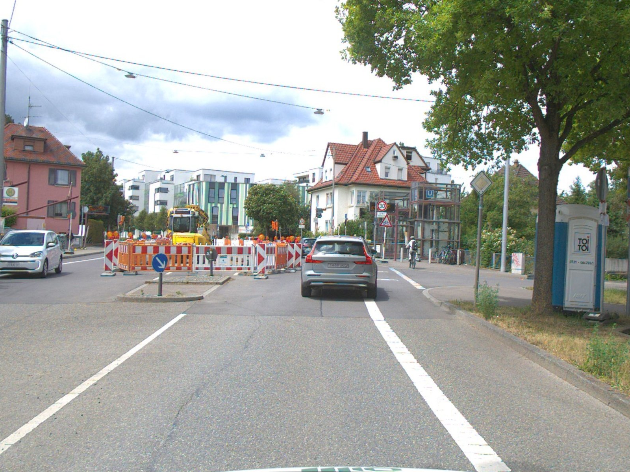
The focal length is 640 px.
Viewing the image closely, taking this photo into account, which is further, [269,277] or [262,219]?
[262,219]

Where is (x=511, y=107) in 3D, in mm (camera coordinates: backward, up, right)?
(-12586, 2429, 3898)

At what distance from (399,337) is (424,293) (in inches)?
306

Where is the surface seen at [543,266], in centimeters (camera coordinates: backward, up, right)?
(-1245, -56, 449)

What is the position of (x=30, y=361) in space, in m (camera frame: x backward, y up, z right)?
(-7.57, -1.42, -3.37)

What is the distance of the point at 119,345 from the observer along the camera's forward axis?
336 inches

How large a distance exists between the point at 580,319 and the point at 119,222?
6057cm

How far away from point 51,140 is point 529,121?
190ft

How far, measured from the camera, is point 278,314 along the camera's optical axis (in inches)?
480

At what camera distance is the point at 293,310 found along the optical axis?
42.1ft

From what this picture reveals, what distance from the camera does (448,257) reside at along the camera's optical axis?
129ft

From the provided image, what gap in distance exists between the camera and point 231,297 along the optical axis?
15221 mm

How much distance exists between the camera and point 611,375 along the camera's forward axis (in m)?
6.60

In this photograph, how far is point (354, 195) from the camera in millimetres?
71083

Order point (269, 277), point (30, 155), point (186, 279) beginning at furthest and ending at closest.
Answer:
point (30, 155)
point (269, 277)
point (186, 279)

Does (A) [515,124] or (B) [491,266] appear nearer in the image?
(A) [515,124]

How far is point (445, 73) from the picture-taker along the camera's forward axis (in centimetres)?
1088

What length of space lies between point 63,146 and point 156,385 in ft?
199

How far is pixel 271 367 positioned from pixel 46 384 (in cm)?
236

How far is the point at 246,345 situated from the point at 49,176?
56.0 metres

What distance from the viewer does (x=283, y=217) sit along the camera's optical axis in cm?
7352

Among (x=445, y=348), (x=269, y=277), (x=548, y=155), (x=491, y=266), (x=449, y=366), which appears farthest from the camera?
(x=491, y=266)
